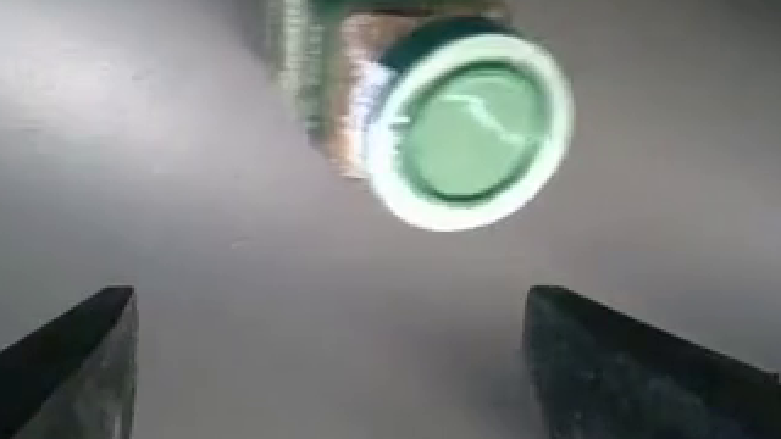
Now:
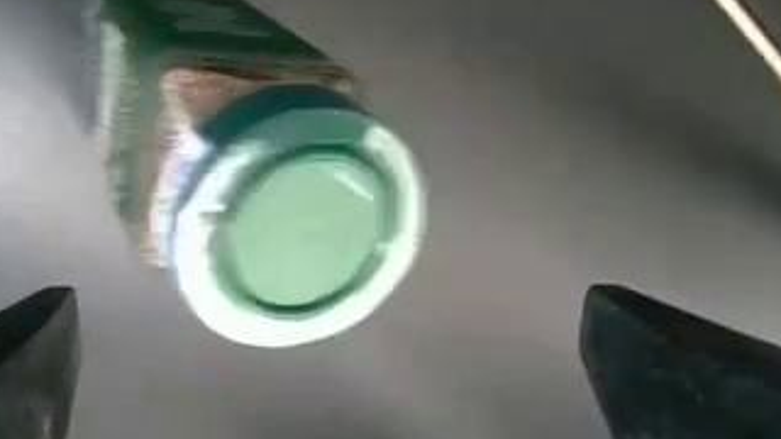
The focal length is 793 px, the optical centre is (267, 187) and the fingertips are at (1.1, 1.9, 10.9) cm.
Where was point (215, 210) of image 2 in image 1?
[401, 122]
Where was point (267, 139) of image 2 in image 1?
[433, 64]
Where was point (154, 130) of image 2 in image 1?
[342, 66]
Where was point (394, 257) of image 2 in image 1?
[548, 149]
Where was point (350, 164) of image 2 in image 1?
[504, 76]
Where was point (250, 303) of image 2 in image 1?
[432, 196]
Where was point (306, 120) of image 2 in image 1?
[464, 45]
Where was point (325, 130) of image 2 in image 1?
[480, 51]
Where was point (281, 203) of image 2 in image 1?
[451, 113]
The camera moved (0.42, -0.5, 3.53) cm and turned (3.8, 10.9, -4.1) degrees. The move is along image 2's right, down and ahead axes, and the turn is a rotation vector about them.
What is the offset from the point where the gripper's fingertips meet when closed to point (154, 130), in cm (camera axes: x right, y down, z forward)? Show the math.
Same point in image 1: (342, 66)
Lens distortion: small
Corrected for the turn = (342, 66) rotated by (-3.8, -10.9, 4.1) degrees = (197, 120)
Disparity in x = 197 − 154 = 43 px
Pixels from centre = 197 − 267 = -70 px
Depth = (focal length × move right − pixels from centre × move ahead) ÷ disparity = (793 × 0.42 − (-70) × 3.53) ÷ 43 = (333.06 − (-247.1)) ÷ 43 = 580.16 ÷ 43 = 13.5 cm
Right of the camera = (x − centre x) × depth ÷ focal length = (154 − 267) × 13.5 ÷ 793 = -1.9 cm
Down from the camera = (y − centre y) × depth ÷ focal length = (130 − 187) × 13.5 ÷ 793 = -1.0 cm
Offset = (right, down, depth) − fingertips = (-1.9, -1.0, 13.5) − (1.1, 1.9, 10.9) = (-3.0, -2.9, 2.6) cm
Between the fingers? no
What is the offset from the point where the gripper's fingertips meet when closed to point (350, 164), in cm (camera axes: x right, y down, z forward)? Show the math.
Same point in image 1: (504, 76)
Lens distortion: small
Corrected for the turn = (504, 76) rotated by (-3.8, -10.9, 4.1) degrees = (351, 144)
Disparity in y = 144 − 164 = -20 px
Pixels from centre = 144 − 187 = -43 px
Depth = (focal length × move down − pixels from centre × move ahead) ÷ disparity = (793 × (-0.5) − (-43) × 3.53) ÷ (-20) = (-396.5 − (-151.79)) ÷ (-20) = -244.71 ÷ (-20) = 12.2 cm
Right of the camera = (x − centre x) × depth ÷ focal length = (350 − 267) × 12.2 ÷ 793 = 1.3 cm
Down from the camera = (y − centre y) × depth ÷ focal length = (164 − 187) × 12.2 ÷ 793 = -0.4 cm
Offset = (right, down, depth) − fingertips = (1.3, -0.4, 12.2) − (1.1, 1.9, 10.9) = (0.2, -2.3, 1.3) cm
Between the fingers? no
